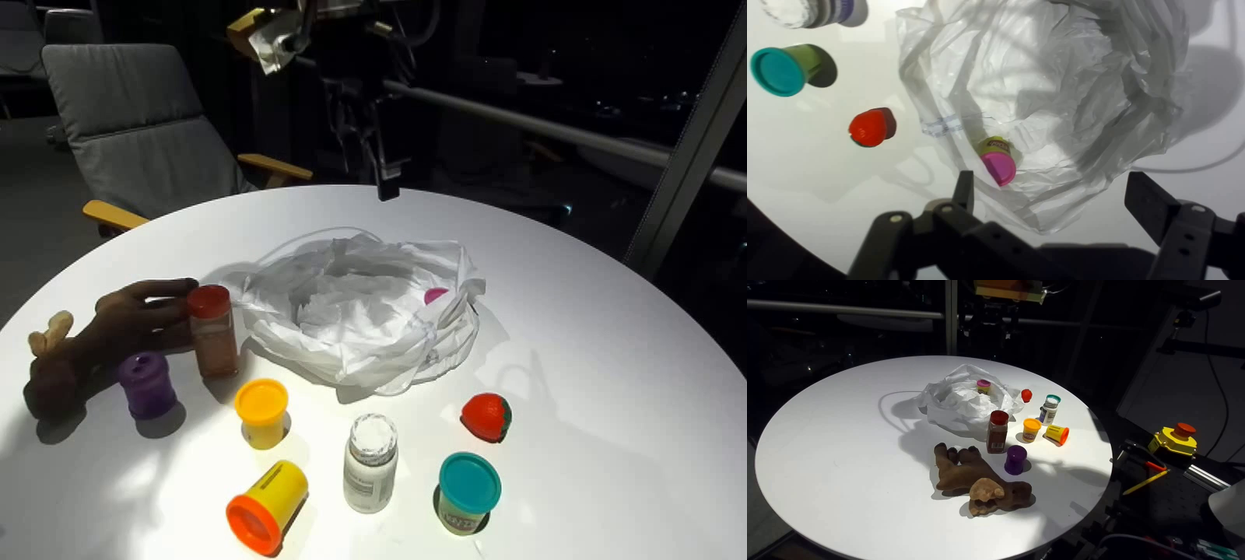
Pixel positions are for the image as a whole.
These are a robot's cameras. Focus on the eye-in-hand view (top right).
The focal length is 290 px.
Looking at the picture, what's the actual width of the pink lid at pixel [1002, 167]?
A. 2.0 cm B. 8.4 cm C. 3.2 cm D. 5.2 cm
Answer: C. 3.2 cm
